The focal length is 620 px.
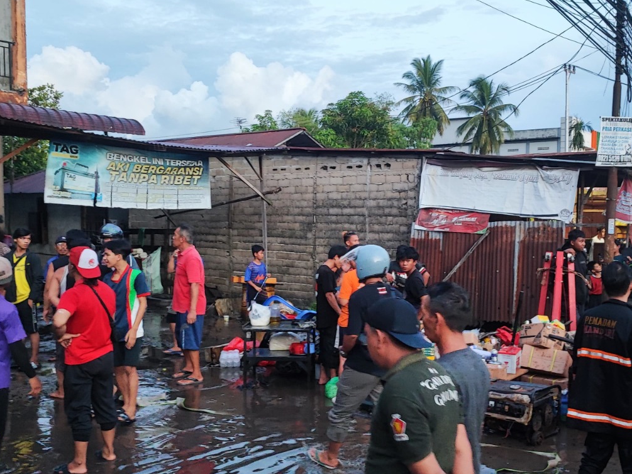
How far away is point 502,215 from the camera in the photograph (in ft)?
39.2

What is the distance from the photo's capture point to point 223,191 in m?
16.3

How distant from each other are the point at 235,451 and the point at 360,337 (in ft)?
5.87

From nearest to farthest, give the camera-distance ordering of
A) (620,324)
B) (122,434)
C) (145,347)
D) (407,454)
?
1. (407,454)
2. (620,324)
3. (122,434)
4. (145,347)

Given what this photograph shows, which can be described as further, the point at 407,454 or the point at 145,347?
the point at 145,347

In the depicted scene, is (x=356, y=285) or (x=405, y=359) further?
(x=356, y=285)

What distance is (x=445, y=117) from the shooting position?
1621 inches

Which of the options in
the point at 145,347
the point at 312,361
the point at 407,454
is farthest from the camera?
the point at 145,347

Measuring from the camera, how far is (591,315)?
414cm

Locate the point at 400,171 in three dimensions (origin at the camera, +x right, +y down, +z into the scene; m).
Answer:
(1.76, -1.37, 12.78)

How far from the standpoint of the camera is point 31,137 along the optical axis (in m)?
11.1

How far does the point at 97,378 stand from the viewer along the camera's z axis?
5425 mm

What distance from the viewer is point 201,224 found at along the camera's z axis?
16.7 metres

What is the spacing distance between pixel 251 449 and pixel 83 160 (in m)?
7.57

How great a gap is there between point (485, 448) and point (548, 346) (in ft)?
6.60

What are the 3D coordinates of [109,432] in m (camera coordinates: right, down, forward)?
(-1.79, 1.72, 5.69)

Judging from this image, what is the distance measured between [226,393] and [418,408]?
20.4 ft

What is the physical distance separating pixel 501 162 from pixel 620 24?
357 centimetres

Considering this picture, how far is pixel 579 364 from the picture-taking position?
4210 mm

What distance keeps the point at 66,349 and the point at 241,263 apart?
1065cm

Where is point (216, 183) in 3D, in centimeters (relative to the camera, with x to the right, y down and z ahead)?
(-252, -139, 1637)

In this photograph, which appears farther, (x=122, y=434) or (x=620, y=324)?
(x=122, y=434)

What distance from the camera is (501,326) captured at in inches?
444
